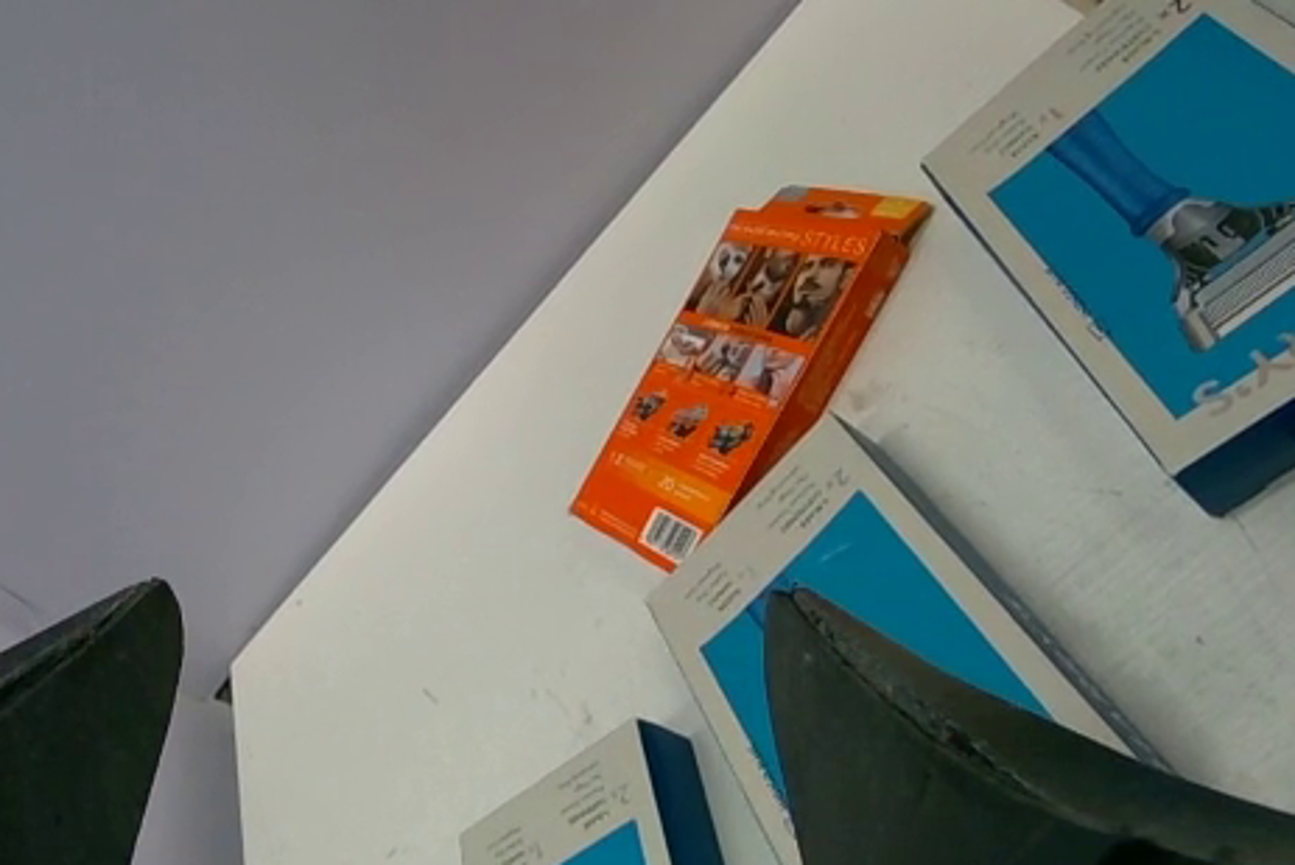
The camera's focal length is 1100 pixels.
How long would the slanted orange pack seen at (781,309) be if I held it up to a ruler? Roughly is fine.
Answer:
20 centimeters.
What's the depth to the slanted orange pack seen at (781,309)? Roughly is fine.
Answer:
49 centimeters.
